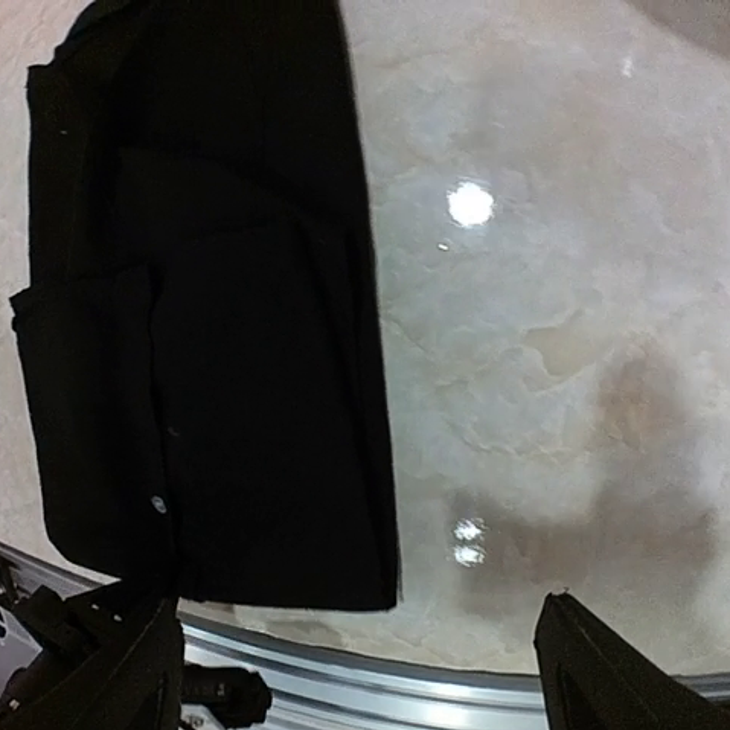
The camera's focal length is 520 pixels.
If the hand sits mid-frame, which side of it, right or left, has more room to spare because of the black garment at column 197, row 319? Return JSON.
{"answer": "right"}
If the image is split into two equal columns numbered 0 and 1 from the left, which holds the black garment at column 197, row 319, column 0 or column 1? Return JSON.
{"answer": "column 0"}
